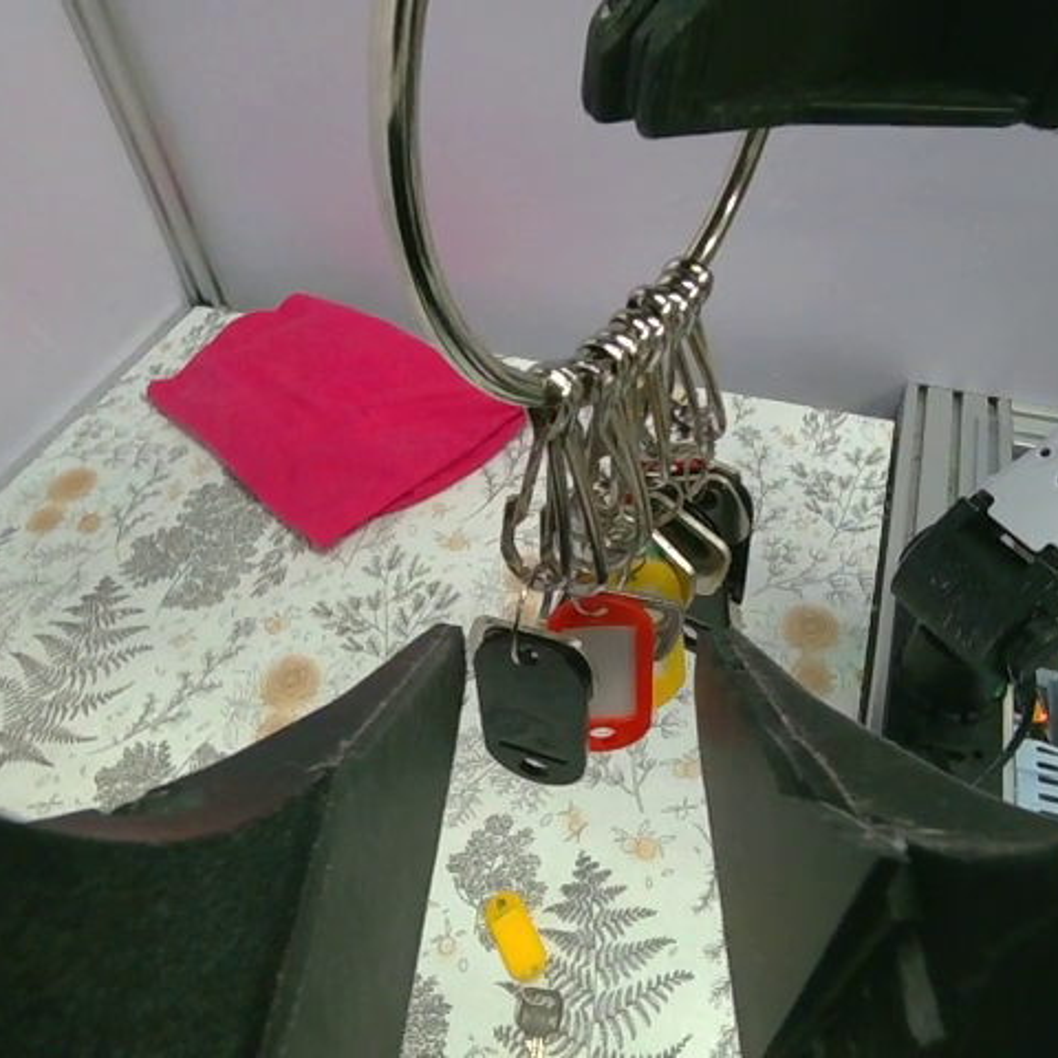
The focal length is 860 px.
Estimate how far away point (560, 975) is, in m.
0.45
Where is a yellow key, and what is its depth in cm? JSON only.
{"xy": [510, 920], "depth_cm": 46.5}
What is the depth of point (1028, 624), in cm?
43.9
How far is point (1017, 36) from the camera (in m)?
0.14
